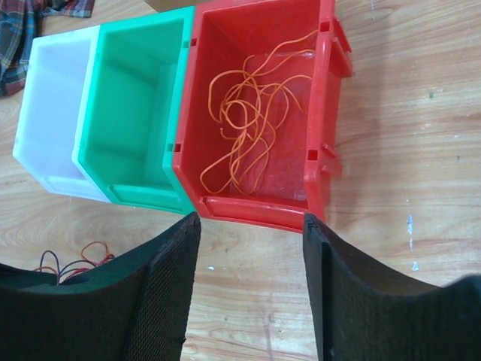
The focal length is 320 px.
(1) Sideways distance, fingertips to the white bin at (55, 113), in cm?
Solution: left 25.6
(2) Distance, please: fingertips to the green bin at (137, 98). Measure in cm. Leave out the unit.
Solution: 27.6
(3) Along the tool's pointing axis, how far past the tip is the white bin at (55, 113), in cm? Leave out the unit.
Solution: 23.7
